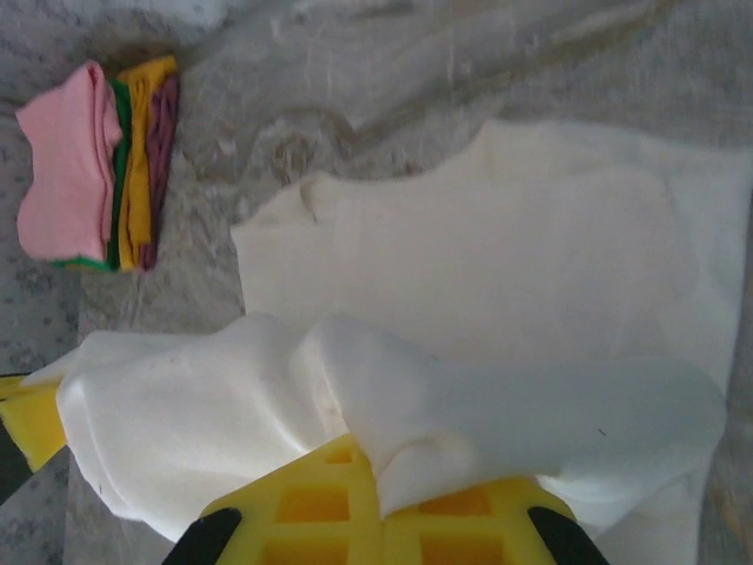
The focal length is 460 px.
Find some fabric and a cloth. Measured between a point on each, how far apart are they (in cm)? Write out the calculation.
Fabric: at (142, 79), depth: about 47.8 cm
Cloth: at (68, 124), depth: about 47.5 cm
Gap across the image: about 9.0 cm
Depth gap = 47.8 - 47.5 = 0.3 cm
Total distance = sqrt(gap across the image^2 + depth gap^2) = sqrt(9.0^2 + 0.3^2) = 9.0 cm
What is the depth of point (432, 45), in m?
0.292
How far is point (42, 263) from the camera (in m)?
0.660
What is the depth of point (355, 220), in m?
0.321
